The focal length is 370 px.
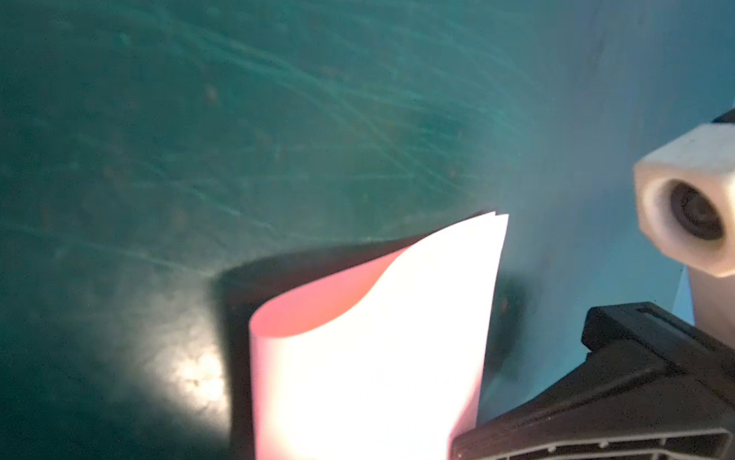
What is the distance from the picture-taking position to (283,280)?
7.2 cm

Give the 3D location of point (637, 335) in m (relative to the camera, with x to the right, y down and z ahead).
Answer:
(0.105, 0.040, 0.159)

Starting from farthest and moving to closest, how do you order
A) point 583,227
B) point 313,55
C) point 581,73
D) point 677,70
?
1. point 677,70
2. point 583,227
3. point 581,73
4. point 313,55

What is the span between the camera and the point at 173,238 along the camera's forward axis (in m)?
0.056

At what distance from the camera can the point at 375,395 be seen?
97 mm

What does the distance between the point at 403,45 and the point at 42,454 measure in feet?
0.311

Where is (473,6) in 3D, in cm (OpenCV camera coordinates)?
(2.4, -4.9, 10.2)

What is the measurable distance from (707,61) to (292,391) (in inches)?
13.94

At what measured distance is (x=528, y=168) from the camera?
140mm

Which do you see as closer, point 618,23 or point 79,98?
point 79,98

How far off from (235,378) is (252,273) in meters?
0.019

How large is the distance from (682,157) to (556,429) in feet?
0.281

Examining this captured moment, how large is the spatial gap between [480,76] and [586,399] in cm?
10.9

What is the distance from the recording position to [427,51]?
0.093 meters

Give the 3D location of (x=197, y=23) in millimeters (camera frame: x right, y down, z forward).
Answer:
(-25, -27, 55)

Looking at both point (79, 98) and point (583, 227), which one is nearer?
point (79, 98)

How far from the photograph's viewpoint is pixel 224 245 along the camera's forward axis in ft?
0.203

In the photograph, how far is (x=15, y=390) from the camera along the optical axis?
0.138 ft

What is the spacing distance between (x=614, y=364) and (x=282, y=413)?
133 mm

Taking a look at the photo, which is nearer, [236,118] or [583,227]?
[236,118]

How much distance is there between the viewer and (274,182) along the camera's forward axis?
0.223 ft

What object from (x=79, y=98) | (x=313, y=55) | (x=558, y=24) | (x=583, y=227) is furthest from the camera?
(x=583, y=227)

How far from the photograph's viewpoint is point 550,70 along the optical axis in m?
0.138
